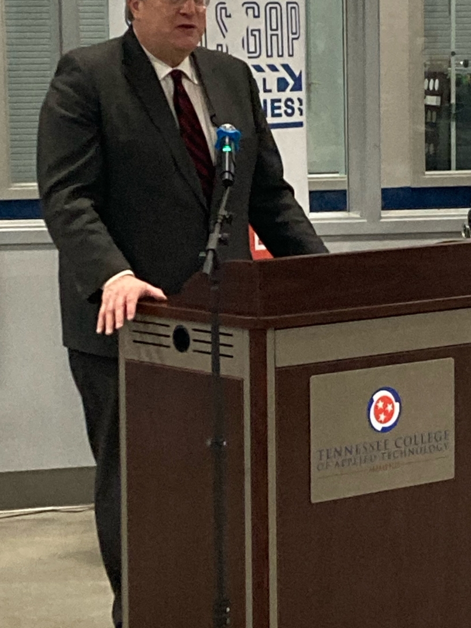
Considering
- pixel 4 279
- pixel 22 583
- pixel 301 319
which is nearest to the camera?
pixel 301 319

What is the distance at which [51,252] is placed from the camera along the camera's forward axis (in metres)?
5.70

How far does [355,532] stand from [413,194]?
3.05 m

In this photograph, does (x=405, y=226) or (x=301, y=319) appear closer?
(x=301, y=319)

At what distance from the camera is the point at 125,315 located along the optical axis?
10.8ft

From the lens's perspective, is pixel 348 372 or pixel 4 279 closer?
pixel 348 372

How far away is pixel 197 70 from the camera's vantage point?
3.69 meters

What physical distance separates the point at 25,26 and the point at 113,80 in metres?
2.47

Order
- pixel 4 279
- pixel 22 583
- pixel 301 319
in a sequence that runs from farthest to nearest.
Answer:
pixel 4 279 → pixel 22 583 → pixel 301 319

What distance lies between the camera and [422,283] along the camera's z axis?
331 centimetres

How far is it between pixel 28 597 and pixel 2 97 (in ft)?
7.36

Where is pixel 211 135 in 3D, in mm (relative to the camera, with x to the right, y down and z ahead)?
(-58, -437, 3673)

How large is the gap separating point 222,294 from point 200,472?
1.28 ft

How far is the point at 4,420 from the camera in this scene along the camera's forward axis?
5713 millimetres

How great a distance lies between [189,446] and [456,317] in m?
0.67

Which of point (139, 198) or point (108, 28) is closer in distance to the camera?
point (139, 198)

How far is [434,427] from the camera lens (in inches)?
132

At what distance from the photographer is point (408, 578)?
3.33 meters

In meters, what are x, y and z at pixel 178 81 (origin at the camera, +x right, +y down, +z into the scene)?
(-0.14, -0.57, 3.66)

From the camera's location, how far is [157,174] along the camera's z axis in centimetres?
359

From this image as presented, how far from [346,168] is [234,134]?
3.08 meters

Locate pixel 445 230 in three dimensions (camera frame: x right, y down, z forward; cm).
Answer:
(83, -33, 591)

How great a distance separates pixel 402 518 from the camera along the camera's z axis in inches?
131
